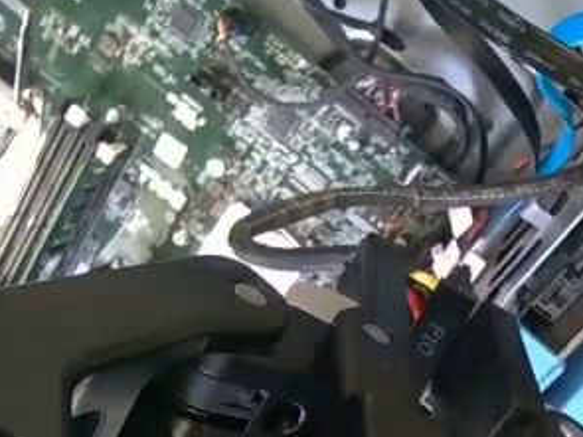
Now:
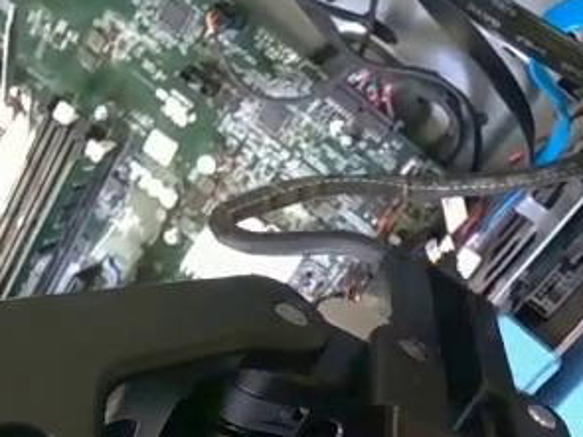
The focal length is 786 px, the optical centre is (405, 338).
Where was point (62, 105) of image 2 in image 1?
[73, 108]
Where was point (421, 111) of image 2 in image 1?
[428, 117]
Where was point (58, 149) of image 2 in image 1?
[69, 151]
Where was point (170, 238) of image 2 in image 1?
[179, 239]
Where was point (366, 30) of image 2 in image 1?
[375, 38]
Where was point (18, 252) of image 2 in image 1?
[28, 252]
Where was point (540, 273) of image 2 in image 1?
[545, 279]
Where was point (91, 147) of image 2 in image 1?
[102, 149]
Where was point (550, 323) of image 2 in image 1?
[554, 327]
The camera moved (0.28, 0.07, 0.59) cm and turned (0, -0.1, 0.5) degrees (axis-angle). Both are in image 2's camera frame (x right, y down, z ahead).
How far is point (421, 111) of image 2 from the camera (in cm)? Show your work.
Same point in image 1: (428, 117)
Lens distortion: small
With the camera's turn undone = (428, 117) rotated by (0, 0.1, -0.5) degrees = (427, 117)
Shift in x = 427 - 421 = 6 px, too small to triangulate
Estimated depth ~ 34.0 cm
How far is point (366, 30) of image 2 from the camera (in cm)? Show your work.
Same point in image 1: (375, 38)
Lens distortion: small
With the camera's turn undone = (375, 38) rotated by (0, 0.1, -0.5) degrees = (374, 38)
Shift in x = 374 - 366 = 8 px, too small to triangulate
Estimated depth ~ 32.1 cm
